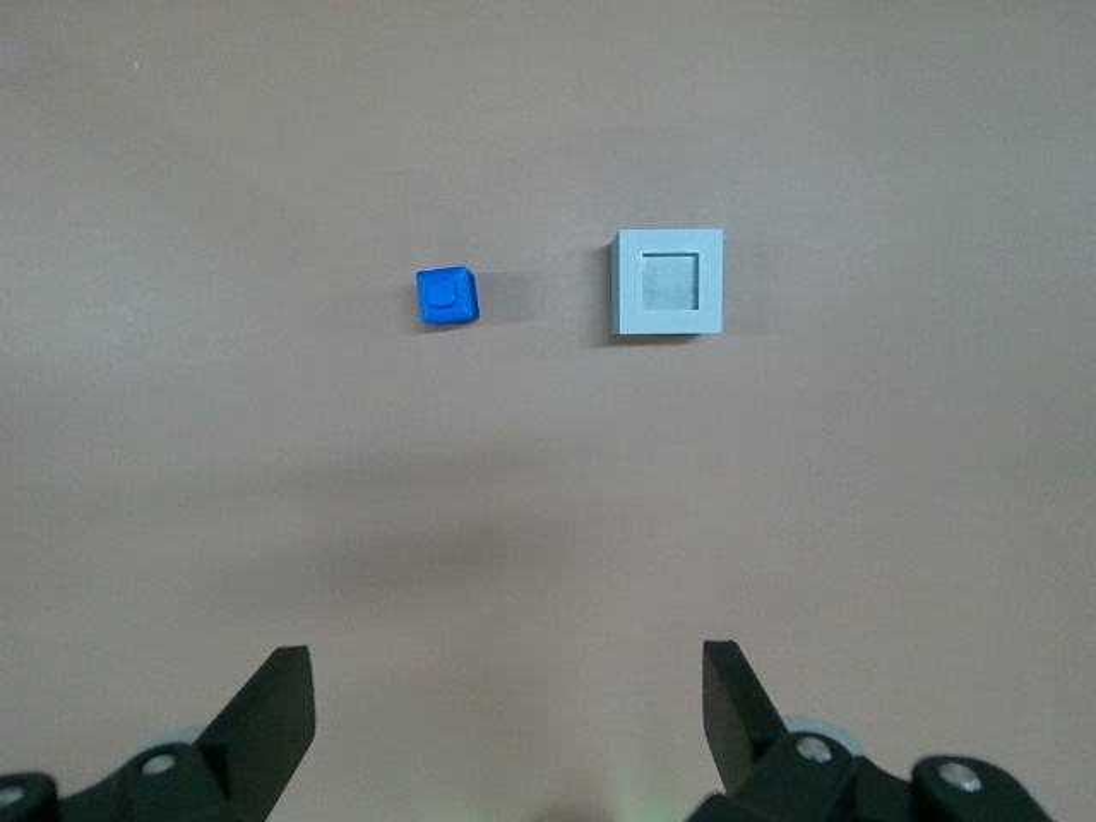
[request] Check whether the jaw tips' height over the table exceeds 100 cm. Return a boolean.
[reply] false
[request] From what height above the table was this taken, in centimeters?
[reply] 66.3
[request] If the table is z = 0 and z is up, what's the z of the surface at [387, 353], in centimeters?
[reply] 0.0
